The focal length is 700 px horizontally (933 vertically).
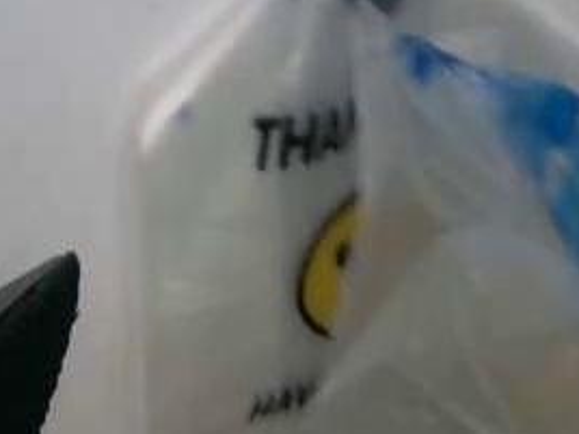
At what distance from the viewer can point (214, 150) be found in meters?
0.417

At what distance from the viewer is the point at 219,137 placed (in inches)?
16.37

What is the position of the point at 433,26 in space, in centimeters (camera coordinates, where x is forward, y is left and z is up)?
(44.6, -9.1, 8.9)

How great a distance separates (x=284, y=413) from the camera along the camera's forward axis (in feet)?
1.622

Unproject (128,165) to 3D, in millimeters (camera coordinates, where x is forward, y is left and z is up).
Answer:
(418, 94, 23)

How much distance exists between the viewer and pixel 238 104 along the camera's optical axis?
16.35 inches

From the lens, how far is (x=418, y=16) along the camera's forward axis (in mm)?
442

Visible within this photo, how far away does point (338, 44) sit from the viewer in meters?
0.425

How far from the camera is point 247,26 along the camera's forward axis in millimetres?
408

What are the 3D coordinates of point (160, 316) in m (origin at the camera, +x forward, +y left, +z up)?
(0.433, 0.079, -0.046)

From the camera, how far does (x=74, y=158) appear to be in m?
0.405

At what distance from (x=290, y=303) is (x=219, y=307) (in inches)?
1.97

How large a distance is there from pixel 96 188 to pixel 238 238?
8.8 cm

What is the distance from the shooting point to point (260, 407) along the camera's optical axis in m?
0.485
